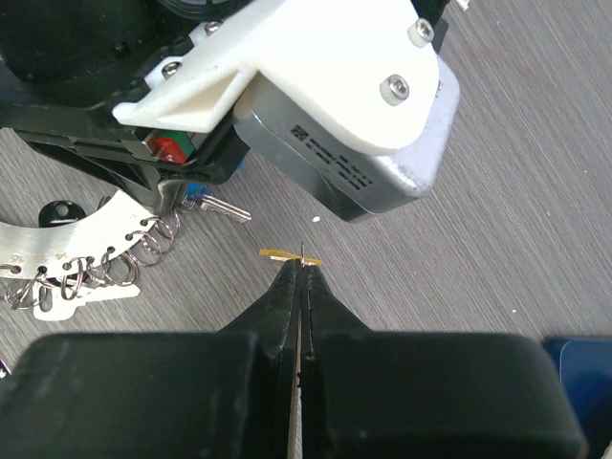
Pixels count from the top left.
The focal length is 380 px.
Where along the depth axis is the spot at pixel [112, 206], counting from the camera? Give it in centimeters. 21.4 centimeters
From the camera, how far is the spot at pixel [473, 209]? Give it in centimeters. 29.0 centimeters
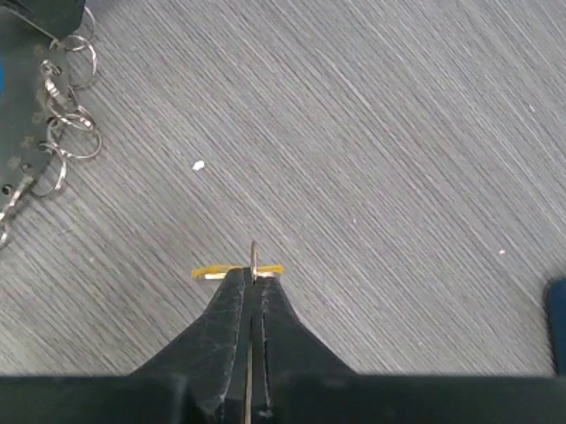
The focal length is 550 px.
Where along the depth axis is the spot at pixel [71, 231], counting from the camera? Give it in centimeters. 22.7 centimeters
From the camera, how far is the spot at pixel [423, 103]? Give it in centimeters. 30.3 centimeters
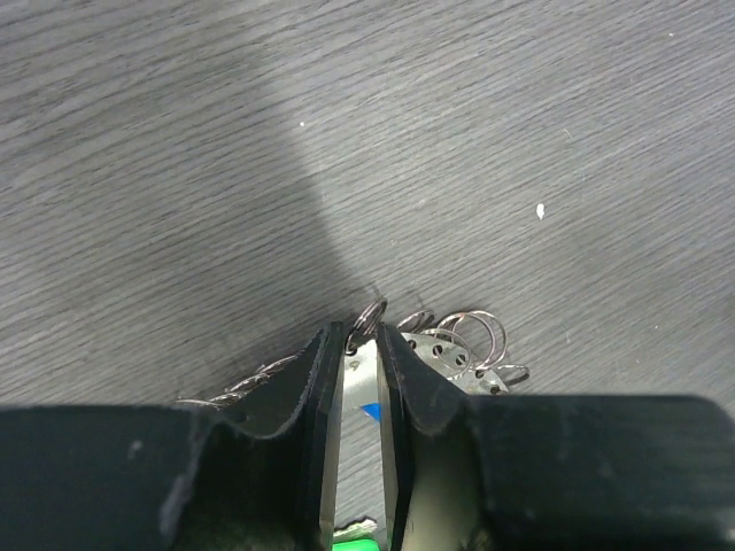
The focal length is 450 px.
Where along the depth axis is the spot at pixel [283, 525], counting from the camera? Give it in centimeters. 6.0 centimeters
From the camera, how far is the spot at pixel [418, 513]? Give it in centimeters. 6.2 centimeters
